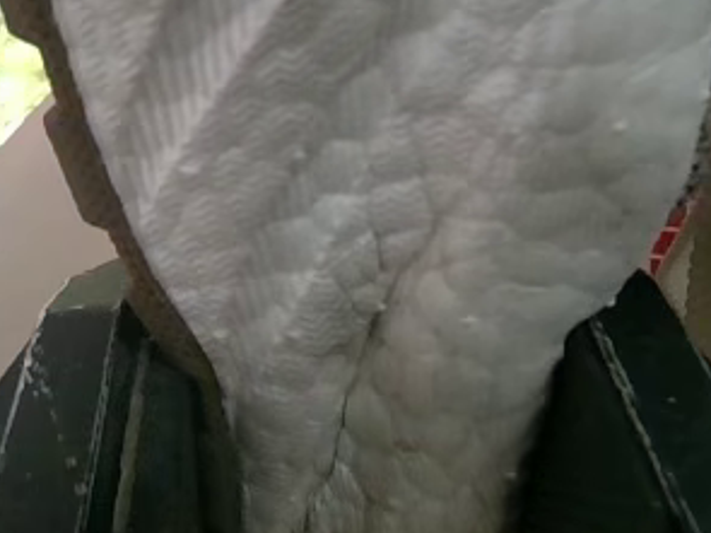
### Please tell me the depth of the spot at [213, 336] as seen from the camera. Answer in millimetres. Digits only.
67

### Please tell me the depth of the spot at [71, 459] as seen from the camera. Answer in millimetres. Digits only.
60

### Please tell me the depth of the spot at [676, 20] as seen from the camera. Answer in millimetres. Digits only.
59

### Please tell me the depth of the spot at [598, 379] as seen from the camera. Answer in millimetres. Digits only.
66

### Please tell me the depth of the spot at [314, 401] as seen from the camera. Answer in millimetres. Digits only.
70

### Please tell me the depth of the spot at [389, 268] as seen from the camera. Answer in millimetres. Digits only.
65

